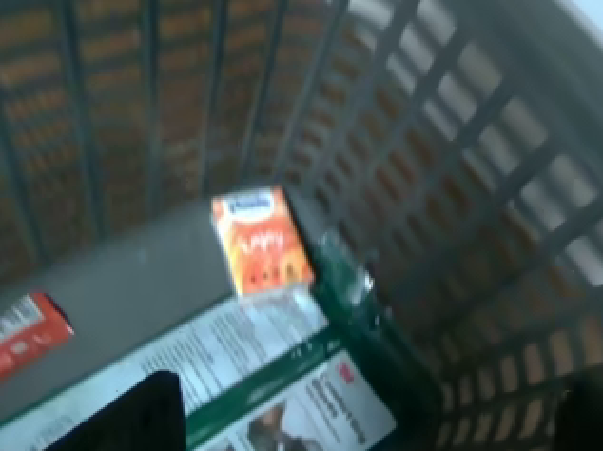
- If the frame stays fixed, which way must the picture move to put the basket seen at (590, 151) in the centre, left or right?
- Left.
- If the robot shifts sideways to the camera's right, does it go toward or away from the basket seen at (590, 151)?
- Toward.
